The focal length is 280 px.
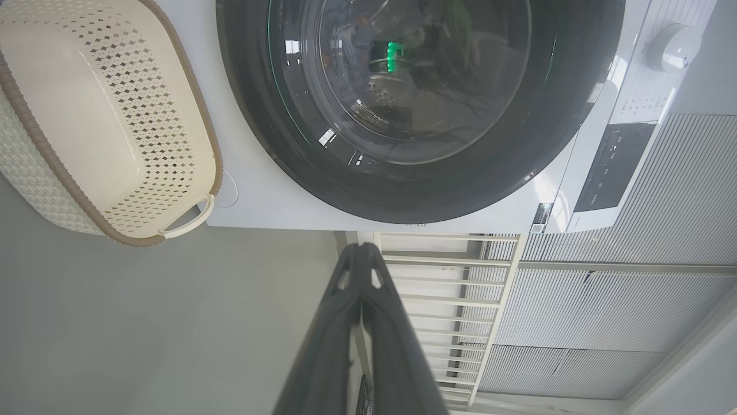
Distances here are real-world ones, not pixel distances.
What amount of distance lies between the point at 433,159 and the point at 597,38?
0.223 m

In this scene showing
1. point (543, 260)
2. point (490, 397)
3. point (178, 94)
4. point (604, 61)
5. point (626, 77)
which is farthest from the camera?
point (490, 397)

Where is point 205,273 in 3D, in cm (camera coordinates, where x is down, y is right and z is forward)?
(15.8, -35.8, 61.2)

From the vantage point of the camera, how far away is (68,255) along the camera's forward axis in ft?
1.165

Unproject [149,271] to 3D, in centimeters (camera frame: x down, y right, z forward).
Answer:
(12.0, -38.0, 47.6)

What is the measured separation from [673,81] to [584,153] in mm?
133

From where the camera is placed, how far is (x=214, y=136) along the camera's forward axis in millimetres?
451

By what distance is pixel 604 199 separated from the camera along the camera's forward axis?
436 millimetres

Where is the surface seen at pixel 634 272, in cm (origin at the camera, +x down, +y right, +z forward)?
(41.3, 156.0, 157.5)

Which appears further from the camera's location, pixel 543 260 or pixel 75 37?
pixel 543 260

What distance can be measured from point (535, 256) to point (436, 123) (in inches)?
62.39

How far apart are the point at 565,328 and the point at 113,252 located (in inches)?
99.70

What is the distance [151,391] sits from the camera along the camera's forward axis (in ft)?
1.541

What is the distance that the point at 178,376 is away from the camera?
53.1cm

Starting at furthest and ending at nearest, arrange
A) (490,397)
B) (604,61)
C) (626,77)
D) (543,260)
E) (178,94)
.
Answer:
(490,397)
(543,260)
(178,94)
(626,77)
(604,61)

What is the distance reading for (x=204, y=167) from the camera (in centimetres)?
46.1

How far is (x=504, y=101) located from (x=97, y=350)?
671mm

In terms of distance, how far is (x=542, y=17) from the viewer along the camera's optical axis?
29.7 centimetres

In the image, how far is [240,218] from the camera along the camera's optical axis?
1.817ft

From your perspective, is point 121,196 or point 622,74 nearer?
point 622,74

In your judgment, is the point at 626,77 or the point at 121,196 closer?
the point at 626,77

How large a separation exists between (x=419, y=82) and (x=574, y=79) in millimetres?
185

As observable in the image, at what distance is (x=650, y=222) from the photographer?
137.5 centimetres
